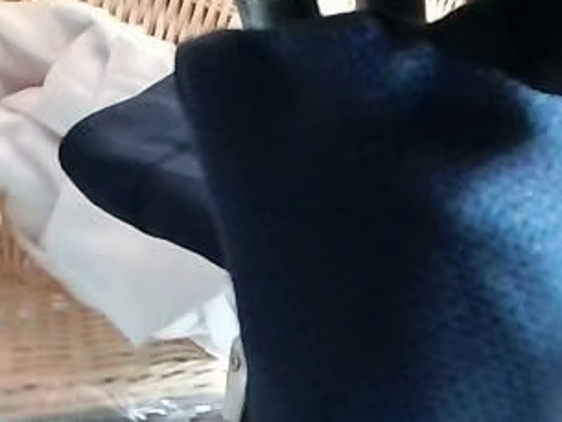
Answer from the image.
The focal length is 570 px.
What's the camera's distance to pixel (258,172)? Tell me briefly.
Somewhere near 3.3 in.
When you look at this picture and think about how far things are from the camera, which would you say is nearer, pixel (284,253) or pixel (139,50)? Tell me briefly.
Should be pixel (284,253).
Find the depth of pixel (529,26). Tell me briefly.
About 3.1 in from the camera.
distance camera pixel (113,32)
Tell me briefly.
That's 10.4 in.
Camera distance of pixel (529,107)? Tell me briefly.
2.8 in or so.
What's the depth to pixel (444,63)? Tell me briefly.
Somewhere near 3.0 in.
